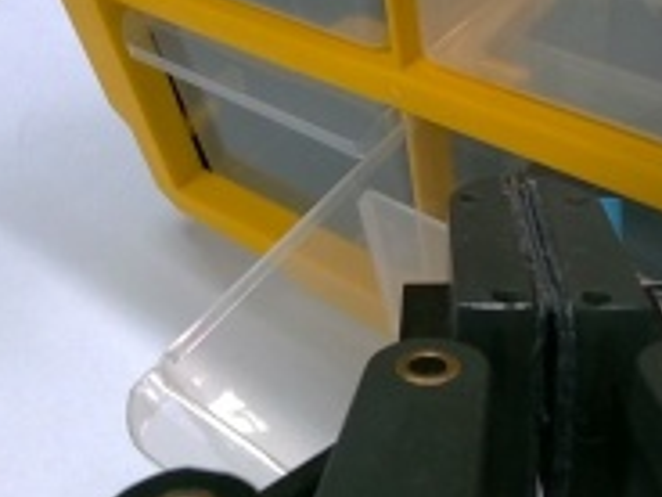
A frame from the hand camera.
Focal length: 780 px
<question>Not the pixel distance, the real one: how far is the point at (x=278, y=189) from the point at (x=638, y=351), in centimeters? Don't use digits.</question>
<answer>Twenty-three centimetres.</answer>
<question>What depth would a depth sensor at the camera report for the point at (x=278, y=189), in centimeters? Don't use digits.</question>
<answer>Thirty centimetres.</answer>
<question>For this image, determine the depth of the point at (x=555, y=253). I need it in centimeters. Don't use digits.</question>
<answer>Nine centimetres.</answer>
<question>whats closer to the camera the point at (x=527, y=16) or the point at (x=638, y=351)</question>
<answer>The point at (x=638, y=351).</answer>
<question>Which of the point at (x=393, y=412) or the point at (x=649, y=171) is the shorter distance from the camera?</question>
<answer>The point at (x=393, y=412).</answer>
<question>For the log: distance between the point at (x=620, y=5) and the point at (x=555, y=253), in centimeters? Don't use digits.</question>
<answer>Eight centimetres.</answer>
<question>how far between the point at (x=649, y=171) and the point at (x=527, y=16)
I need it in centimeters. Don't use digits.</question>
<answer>Four centimetres.</answer>
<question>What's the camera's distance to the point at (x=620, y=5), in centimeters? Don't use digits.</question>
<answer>Fifteen centimetres.</answer>
